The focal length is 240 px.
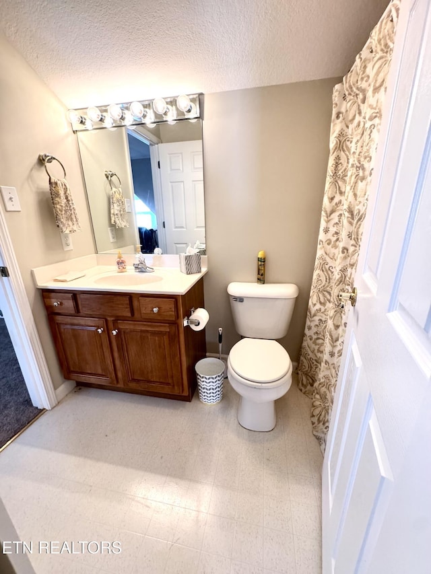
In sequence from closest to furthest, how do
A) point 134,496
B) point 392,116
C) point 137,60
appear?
point 392,116
point 134,496
point 137,60

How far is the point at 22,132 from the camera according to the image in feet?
4.50

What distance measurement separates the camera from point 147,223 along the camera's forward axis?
5.98ft

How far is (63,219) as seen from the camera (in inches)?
60.3

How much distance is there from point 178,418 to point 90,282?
106cm

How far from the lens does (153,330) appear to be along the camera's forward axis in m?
1.46

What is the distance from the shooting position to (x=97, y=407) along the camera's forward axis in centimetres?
165

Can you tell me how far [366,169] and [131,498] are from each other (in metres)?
1.82

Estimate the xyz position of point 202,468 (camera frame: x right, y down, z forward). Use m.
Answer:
(-0.07, 0.95, 1.24)

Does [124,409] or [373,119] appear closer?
[373,119]

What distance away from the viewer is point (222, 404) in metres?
1.64

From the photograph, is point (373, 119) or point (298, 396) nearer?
point (373, 119)

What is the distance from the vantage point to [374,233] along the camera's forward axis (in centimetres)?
71

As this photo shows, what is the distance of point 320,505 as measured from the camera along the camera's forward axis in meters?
1.08

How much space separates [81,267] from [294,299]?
1.60 meters

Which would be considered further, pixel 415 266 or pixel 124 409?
pixel 124 409

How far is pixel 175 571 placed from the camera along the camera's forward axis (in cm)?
89

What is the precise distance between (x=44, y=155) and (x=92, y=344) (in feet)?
4.06

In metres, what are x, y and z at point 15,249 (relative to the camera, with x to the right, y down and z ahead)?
(-1.14, -0.21, 1.35)

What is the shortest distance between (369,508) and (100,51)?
7.17 feet

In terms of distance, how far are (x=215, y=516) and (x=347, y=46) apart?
2333mm

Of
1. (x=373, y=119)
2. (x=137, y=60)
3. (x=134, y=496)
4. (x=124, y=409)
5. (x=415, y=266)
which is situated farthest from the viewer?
(x=124, y=409)

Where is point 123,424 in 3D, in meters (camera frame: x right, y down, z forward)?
(-0.58, 0.87, 1.51)
